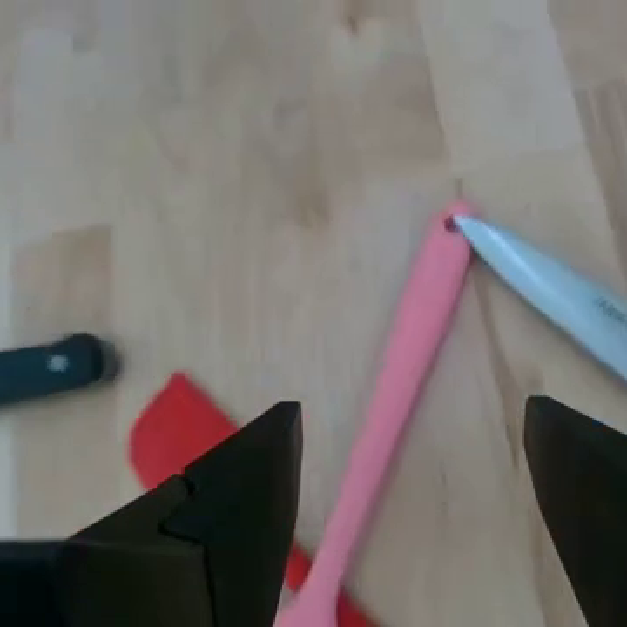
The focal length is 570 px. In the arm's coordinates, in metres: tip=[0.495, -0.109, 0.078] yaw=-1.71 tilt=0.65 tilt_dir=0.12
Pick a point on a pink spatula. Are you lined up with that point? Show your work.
Pink spatula: pixel (396, 368)
Where the gripper would land, going straight down: (436, 442)
Error right in the image ≈ -0.011 m
Error up in the image ≈ 0.023 m
Image right, in the arm's axes = (cos(yaw), sin(yaw)) = (cos(-1.71), sin(-1.71)) = (-0.139, -0.990)
Image up, in the arm's axes = (-sin(yaw), cos(yaw)) = (0.990, -0.139)
Move = error right * image right + error up * image up = -0.011 * (-0.139, -0.990) + 0.023 * (0.990, -0.139) = (0.024, 0.008) m
New position = tip + move = (0.495, -0.109) + (0.024, 0.008) = (0.519, -0.101) m
Length of the move = sqrt(0.024^2 + 0.008^2) = 0.025 m
Lined up (within 0.02 m)? 0.025 >= 0.02, so no
